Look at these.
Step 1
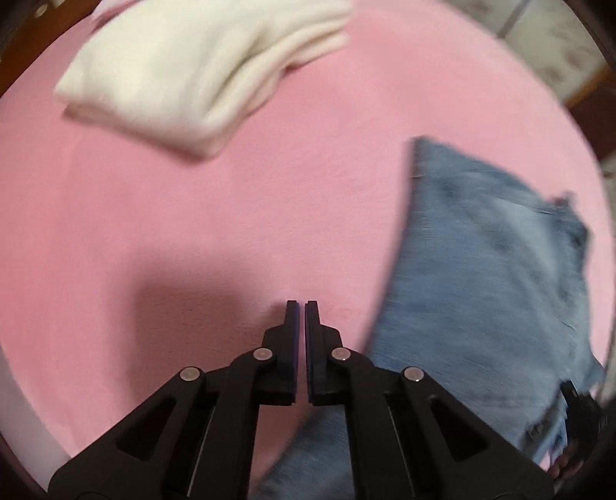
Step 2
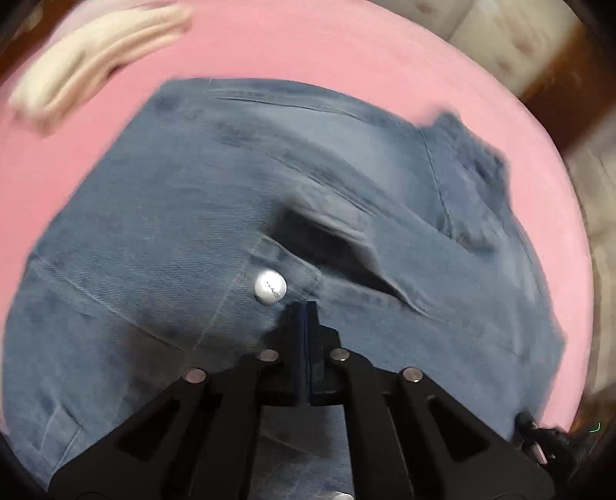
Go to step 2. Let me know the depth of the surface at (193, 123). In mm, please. 144 mm
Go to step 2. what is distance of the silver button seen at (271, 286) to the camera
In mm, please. 116 mm
